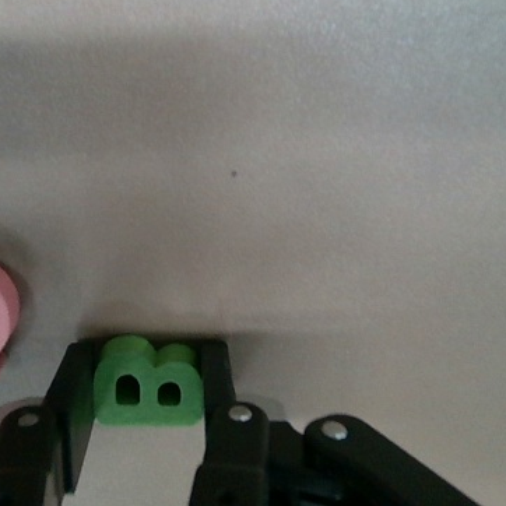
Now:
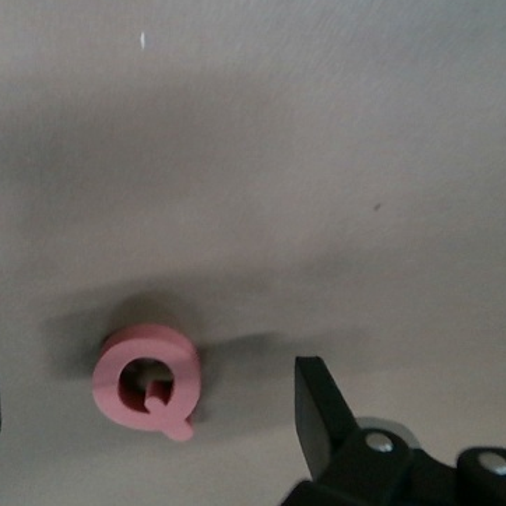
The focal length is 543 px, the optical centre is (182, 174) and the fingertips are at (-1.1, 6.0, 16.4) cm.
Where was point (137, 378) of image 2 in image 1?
out of view
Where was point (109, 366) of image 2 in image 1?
out of view
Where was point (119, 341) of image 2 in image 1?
out of view
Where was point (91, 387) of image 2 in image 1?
out of view
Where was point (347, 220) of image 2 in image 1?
[199, 180]
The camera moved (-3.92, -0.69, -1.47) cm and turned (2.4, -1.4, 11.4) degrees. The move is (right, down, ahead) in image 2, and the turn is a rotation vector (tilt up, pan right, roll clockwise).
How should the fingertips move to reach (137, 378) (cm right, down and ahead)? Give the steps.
Same point in image 1: out of view, so can't triangulate
Estimated depth: about 17.0 cm
Right of the camera = (x - centre x) * depth / focal length = (137 - 182) * 17.0 / 543 = -1.4 cm
Down from the camera = (y - centre y) * depth / focal length = (378 - 174) * 17.0 / 543 = 6.4 cm
Offset = (right, down, depth) - fingertips = (-1.4, 6.4, 17.0) - (-1.1, 6.0, 16.4) = (-0.3, 0.4, 0.6) cm
If I closed now, would that point be between the fingertips? maybe
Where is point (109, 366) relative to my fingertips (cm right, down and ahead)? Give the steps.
Same point in image 1: out of view, so can't triangulate
Estimated depth: about 16.0 cm
Right of the camera = (x - centre x) * depth / focal length = (109 - 182) * 16.0 / 543 = -2.2 cm
Down from the camera = (y - centre y) * depth / focal length = (366 - 174) * 16.0 / 543 = 5.7 cm
Offset = (right, down, depth) - fingertips = (-2.2, 5.7, 16.0) - (-1.1, 6.0, 16.4) = (-1.1, -0.3, -0.4) cm
If I closed now, would that point be between the fingertips? yes
